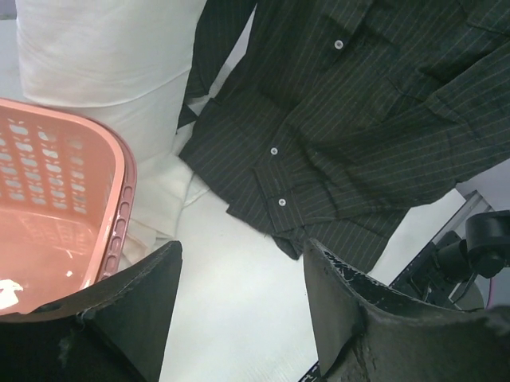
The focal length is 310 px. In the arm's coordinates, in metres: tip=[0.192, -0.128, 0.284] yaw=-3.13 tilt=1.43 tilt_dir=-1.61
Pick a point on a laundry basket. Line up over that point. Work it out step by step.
Laundry basket: pixel (68, 186)
Where the gripper would land: (164, 336)
Error right in the picture ≈ -0.133 m
Error up in the picture ≈ 0.131 m
Picture right, in the arm's axes = (cos(yaw), sin(yaw)) = (cos(-3.13), sin(-3.13)) = (-1.000, -0.012)
Picture up, in the arm's axes = (-sin(yaw), cos(yaw)) = (0.012, -1.000)
Move = error right × picture right + error up × picture up = -0.133 × (-1.000, -0.012) + 0.131 × (0.012, -1.000) = (0.135, -0.129) m
Goal = tip + move = (0.192, -0.128) + (0.135, -0.129) = (0.327, -0.257) m
Length of the move = √(0.135² + (-0.129)²) = 0.187 m
Lined up already (within 0.02 m)? 0.187 ≥ 0.02, so no
